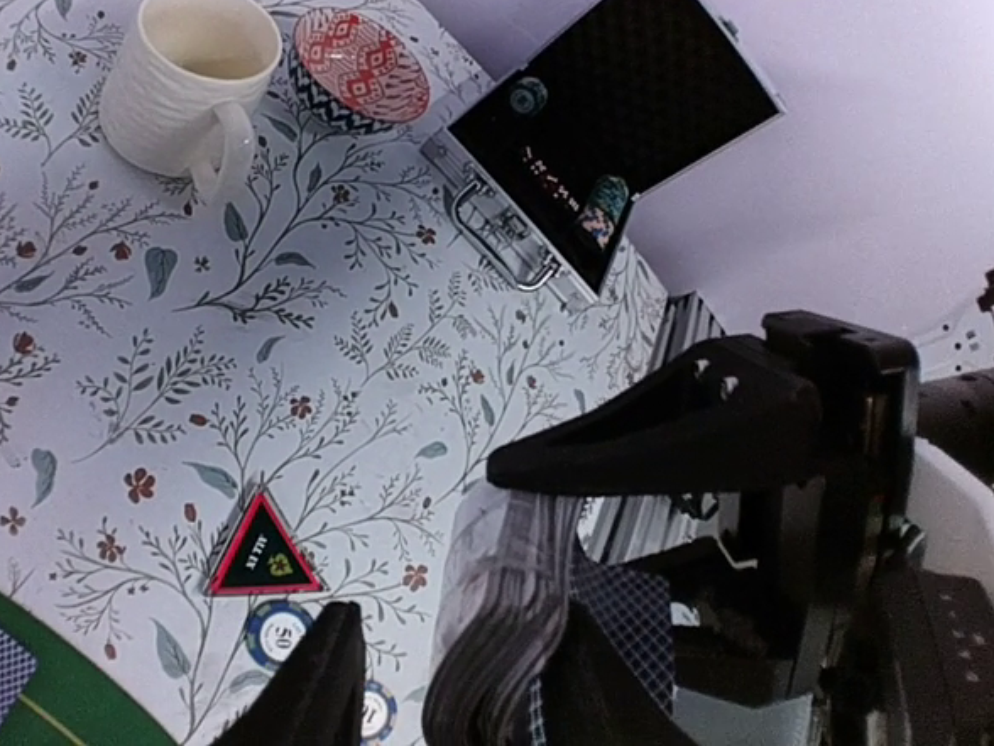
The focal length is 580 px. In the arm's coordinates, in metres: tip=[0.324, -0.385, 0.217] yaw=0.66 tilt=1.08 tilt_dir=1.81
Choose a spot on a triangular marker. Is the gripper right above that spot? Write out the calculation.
Triangular marker: pixel (264, 560)
Where the gripper would land: (452, 624)
Gap right in the picture ≈ 0.037 m, after correcting for the viewing angle (in raw pixels, the point is left of the landing spot)
Gap up in the picture ≈ 0.026 m
Picture right, in the arm's axes = (cos(yaw), sin(yaw)) = (cos(0.66), sin(0.66)) = (0.790, 0.613)
Picture up, in the arm's axes = (-sin(yaw), cos(yaw)) = (-0.613, 0.790)
Move = gap right · picture right + gap up · picture up = 0.037 · (0.790, 0.613) + 0.026 · (-0.613, 0.790) = (0.013, 0.043) m
New position = tip + move = (0.324, -0.385) + (0.013, 0.043) = (0.337, -0.342) m
Length of the move = √(0.013² + 0.043²) = 0.045 m
Lined up (within 0.02 m)? 0.045 ≥ 0.02, so no
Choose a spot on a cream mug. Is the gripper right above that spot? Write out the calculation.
Cream mug: pixel (202, 51)
Where the gripper would land: (452, 624)
Gap right in the picture ≈ -0.075 m
Gap up in the picture ≈ 0.308 m
Picture right, in the arm's axes = (cos(yaw), sin(yaw)) = (cos(0.66), sin(0.66)) = (0.790, 0.613)
Picture up, in the arm's axes = (-sin(yaw), cos(yaw)) = (-0.613, 0.790)
Move = gap right · picture right + gap up · picture up = -0.075 · (0.790, 0.613) + 0.308 · (-0.613, 0.790) = (-0.248, 0.197) m
New position = tip + move = (0.324, -0.385) + (-0.248, 0.197) = (0.076, -0.188) m
Length of the move = √((-0.248)² + 0.197²) = 0.317 m
Lined up (within 0.02 m)? 0.317 ≥ 0.02, so no
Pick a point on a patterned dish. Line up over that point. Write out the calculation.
Patterned dish: pixel (355, 73)
Where the gripper would land: (452, 624)
Gap right in the picture ≈ 0.044 m, after correcting for the viewing angle (in raw pixels, the point is left of the landing spot)
Gap up in the picture ≈ 0.395 m
Picture right, in the arm's axes = (cos(yaw), sin(yaw)) = (cos(0.66), sin(0.66)) = (0.790, 0.613)
Picture up, in the arm's axes = (-sin(yaw), cos(yaw)) = (-0.613, 0.790)
Move = gap right · picture right + gap up · picture up = 0.044 · (0.790, 0.613) + 0.395 · (-0.613, 0.790) = (-0.207, 0.339) m
New position = tip + move = (0.324, -0.385) + (-0.207, 0.339) = (0.117, -0.046) m
Length of the move = √((-0.207)² + 0.339²) = 0.397 m
Lined up before the move (within 0.02 m)? 0.397 ≥ 0.02, so no
